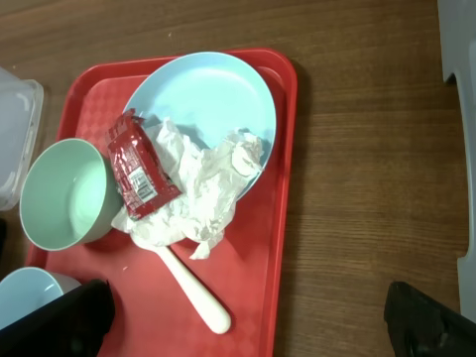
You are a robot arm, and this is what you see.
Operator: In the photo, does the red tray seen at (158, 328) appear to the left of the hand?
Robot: Yep.
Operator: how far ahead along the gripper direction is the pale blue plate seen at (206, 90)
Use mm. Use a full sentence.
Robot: Moving straight along its axis, the tool tip reaches the level of the pale blue plate seen at (206, 90) after 293 mm.
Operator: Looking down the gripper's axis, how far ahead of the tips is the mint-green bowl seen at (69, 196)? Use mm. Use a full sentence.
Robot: Projected onto the approach axis, the distance from the fingertips to the mint-green bowl comes to 267 mm.
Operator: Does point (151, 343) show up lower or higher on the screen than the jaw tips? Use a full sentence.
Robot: In the photo, point (151, 343) appears lower than the jaw tips.
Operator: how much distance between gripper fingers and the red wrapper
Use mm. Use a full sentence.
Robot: From the end effector fingertips to the red wrapper it is 237 mm.
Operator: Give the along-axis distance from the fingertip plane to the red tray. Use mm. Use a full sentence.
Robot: Along the gripper's pointing direction, the red tray lies ahead of the fingertips by 152 mm.
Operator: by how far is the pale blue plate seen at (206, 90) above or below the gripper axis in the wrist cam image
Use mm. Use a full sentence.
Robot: Aligning the fingers with the pale blue plate seen at (206, 90), as seen in the wrist camera, takes a vertical move of 11 mm up.
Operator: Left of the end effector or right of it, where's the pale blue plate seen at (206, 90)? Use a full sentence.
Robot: With respect to the fingers, the pale blue plate seen at (206, 90) is located on the left.
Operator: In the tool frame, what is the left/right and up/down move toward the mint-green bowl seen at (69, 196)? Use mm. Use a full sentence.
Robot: In the tool frame, pointing the fingers straight at the mint-green bowl seen at (69, 196) calls for a shift of 214 mm left and 109 mm down.
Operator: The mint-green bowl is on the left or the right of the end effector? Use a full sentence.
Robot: To center on the mint-green bowl, the arm must translate left.
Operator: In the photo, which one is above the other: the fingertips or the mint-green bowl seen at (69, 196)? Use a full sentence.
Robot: The mint-green bowl seen at (69, 196) appears above the fingertips in the photo.
